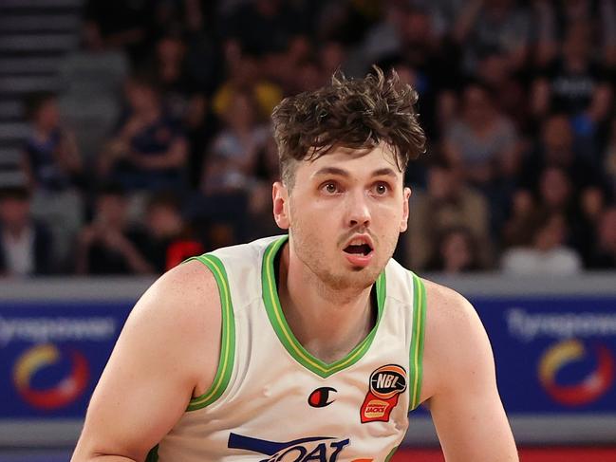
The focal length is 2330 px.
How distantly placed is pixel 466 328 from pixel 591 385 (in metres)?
7.84

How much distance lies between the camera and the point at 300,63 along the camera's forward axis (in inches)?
699

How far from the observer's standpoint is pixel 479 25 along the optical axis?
60.5 feet

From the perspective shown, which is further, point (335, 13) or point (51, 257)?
point (335, 13)

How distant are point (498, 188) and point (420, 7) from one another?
8.21 feet

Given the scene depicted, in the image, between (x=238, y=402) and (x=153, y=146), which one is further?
(x=153, y=146)

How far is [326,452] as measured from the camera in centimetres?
586

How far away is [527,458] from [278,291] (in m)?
7.23

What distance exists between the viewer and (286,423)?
5777 mm

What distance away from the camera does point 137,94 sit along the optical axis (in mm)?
17265

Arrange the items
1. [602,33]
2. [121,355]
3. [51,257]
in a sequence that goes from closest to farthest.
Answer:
[121,355], [51,257], [602,33]

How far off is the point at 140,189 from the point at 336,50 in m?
2.05

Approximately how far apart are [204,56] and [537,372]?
538 cm

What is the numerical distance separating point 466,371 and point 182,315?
0.81 meters

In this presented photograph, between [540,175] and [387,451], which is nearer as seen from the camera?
[387,451]

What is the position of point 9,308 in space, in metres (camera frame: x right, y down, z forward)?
(-1.73, 0.45, 13.50)

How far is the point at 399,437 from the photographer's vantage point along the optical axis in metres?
6.09

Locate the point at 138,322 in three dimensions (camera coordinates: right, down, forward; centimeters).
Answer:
(-40, 21, 545)

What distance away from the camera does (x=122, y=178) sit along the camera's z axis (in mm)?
16968

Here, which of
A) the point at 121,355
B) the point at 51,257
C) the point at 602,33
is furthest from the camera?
the point at 602,33

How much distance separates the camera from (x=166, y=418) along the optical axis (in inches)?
216

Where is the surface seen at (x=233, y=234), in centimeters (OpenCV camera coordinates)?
(-49, 2, 1534)

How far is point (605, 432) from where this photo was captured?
1366 centimetres
